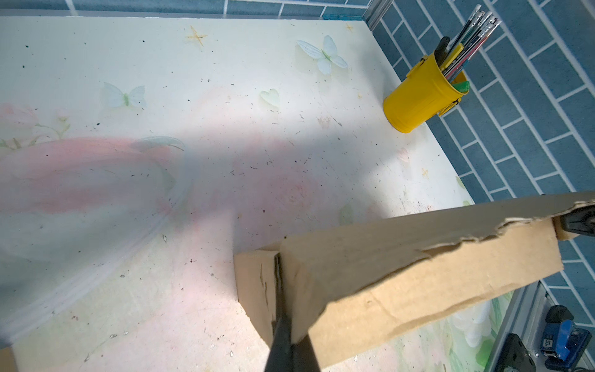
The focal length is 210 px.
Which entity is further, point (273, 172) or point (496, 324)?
point (496, 324)

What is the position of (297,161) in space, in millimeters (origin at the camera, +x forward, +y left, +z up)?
(331, -13, 61)

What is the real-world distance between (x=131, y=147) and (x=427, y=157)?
1.852 ft

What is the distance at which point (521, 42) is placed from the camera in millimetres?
414

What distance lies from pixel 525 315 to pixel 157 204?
29.33 inches

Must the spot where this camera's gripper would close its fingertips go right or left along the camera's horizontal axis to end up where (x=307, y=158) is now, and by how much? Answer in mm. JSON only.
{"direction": "right", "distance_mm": 31}

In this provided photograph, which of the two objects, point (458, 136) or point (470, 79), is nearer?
point (470, 79)

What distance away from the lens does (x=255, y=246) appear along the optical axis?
265mm

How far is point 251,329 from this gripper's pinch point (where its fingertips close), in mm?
169

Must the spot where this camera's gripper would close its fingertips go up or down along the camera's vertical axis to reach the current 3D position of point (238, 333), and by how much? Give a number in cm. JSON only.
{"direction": "down", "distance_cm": 8.3}

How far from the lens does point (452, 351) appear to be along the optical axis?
1.136 feet

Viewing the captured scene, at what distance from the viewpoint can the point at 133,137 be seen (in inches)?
9.69

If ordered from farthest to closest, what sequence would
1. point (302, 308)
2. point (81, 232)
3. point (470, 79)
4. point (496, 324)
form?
point (470, 79), point (496, 324), point (81, 232), point (302, 308)

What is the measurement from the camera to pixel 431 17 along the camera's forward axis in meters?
0.504

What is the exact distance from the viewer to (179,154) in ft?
0.858

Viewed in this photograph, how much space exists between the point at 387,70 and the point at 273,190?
46.6 cm

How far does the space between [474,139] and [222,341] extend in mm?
678

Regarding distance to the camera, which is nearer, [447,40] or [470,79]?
[447,40]

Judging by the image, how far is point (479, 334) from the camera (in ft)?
1.263

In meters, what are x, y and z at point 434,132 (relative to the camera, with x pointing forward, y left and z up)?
(0.585, -0.410, 0.184)

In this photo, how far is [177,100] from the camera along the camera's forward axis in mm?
281

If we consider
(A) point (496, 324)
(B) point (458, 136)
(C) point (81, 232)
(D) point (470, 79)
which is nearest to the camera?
(C) point (81, 232)

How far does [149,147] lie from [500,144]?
708 mm

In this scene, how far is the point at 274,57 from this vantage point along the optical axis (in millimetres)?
379

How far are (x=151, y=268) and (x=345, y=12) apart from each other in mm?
685

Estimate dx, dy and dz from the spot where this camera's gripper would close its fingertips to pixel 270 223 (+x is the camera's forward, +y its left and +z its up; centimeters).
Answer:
(18.8, 2.5, 2.4)

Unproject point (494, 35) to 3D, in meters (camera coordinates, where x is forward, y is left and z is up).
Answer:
(0.438, -0.428, 0.328)
